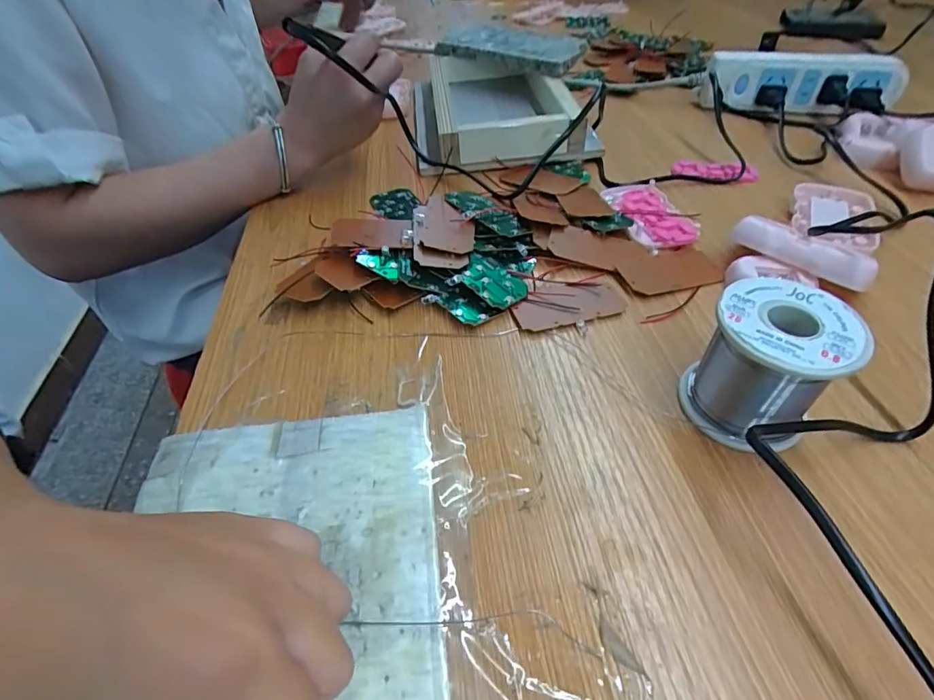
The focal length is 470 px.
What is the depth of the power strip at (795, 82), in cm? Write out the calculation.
Opposite edges: (707, 71), (909, 78)
Real size ≈ 21.8 cm
Size in the image = √((909 − 707)² + (78 − 71)²) = 202 px
Depth = focal length × real size ÷ size in the image = 470 × 21.8 ÷ 202 = 50.7 cm
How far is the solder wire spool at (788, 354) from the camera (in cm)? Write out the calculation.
Opposite edges: (688, 418), (833, 295)
Real size ≈ 9.6 cm
Size in the image = √((833 − 688)² + (418 − 295)²) = 190 px
Depth = focal length × real size ÷ size in the image = 470 × 9.6 ÷ 190 = 23.7 cm
